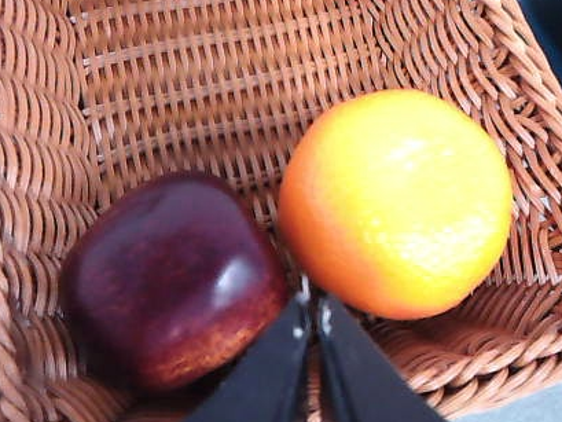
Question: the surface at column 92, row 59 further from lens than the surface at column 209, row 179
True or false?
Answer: True

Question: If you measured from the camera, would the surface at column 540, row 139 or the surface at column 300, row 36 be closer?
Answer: The surface at column 540, row 139

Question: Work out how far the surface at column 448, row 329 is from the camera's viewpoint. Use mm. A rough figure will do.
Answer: 221 mm

